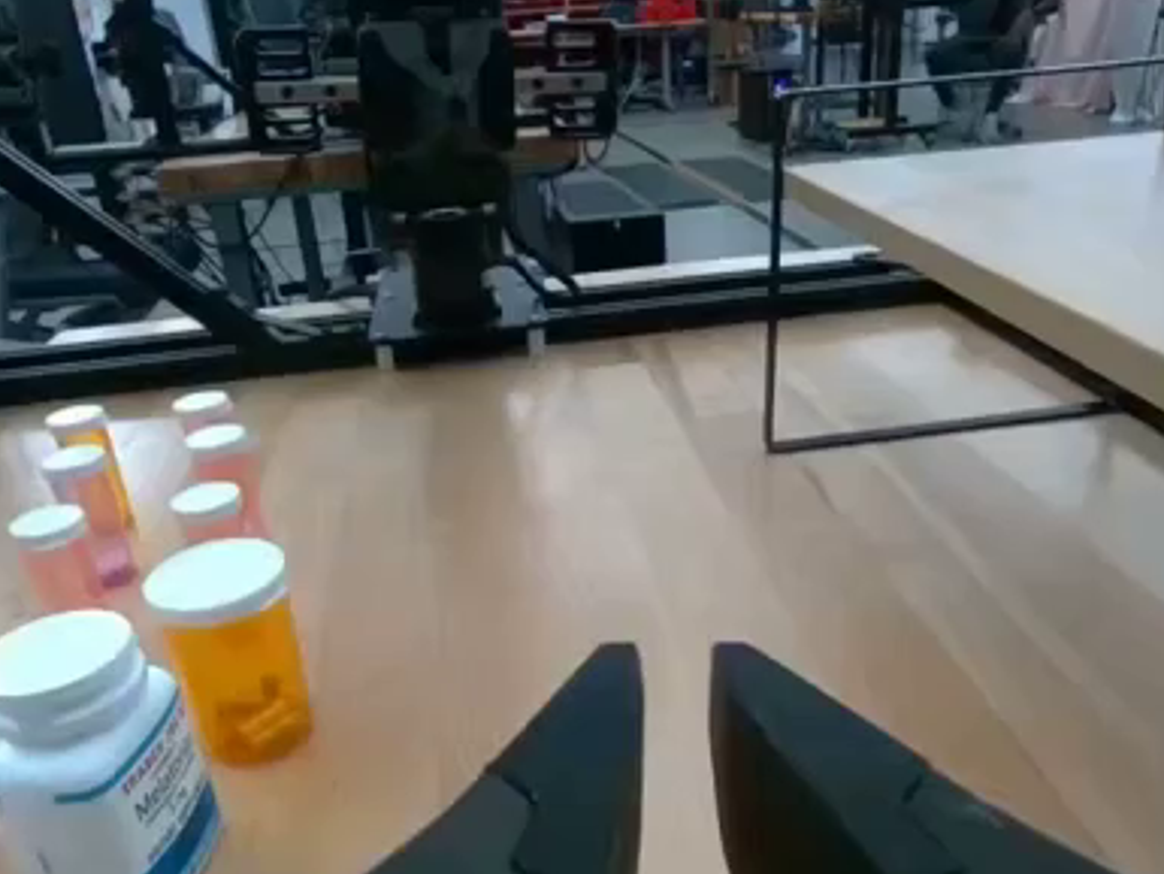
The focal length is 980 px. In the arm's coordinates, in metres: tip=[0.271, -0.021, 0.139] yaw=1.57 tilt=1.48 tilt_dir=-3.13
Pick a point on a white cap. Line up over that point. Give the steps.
White cap: pixel (219, 582)
Going straight down, the gripper lands: below the picture
Gap right in the picture ≈ -0.137 m
Gap up in the picture ≈ 0.183 m
Picture right, in the arm's axes = (cos(yaw), sin(yaw)) = (cos(1.57), sin(1.57)) = (0.001, 1.000)
Picture up, in the arm's axes = (-sin(yaw), cos(yaw)) = (-1.000, 0.001)
Move = gap right × picture right + gap up × picture up = -0.137 × (0.001, 1.000) + 0.183 × (-1.000, 0.001) = (-0.183, -0.137) m
New position = tip + move = (0.271, -0.021) + (-0.183, -0.137) = (0.088, -0.158) m
Distance to move = √((-0.183)² + (-0.137)²) = 0.229 m
Lined up to begin with (within 0.02 m)? 0.229 ≥ 0.02, so no
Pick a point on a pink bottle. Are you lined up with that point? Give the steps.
Pink bottle: pixel (49, 530)
Going straight down, the gripper lands: below the picture
Gap right in the picture ≈ -0.222 m
Gap up in the picture ≈ 0.237 m
Picture right, in the arm's axes = (cos(yaw), sin(yaw)) = (cos(1.57), sin(1.57)) = (0.001, 1.000)
Picture up, in the arm's axes = (-sin(yaw), cos(yaw)) = (-1.000, 0.001)
Move = gap right × picture right + gap up × picture up = -0.222 × (0.001, 1.000) + 0.237 × (-1.000, 0.001) = (-0.237, -0.222) m
New position = tip + move = (0.271, -0.021) + (-0.237, -0.222) = (0.034, -0.243) m
Distance to move = √((-0.237)² + (-0.222)²) = 0.325 m
Lined up (within 0.02 m)? 0.325 ≥ 0.02, so no
